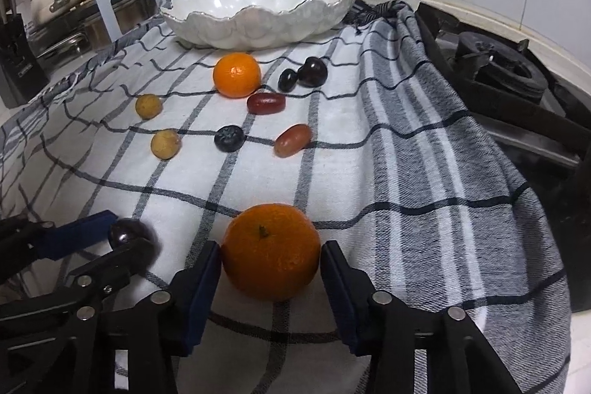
<question>I'm wondering whether the large orange is less wide than 0.8 in. Reply YES or NO.</question>
<answer>NO.</answer>
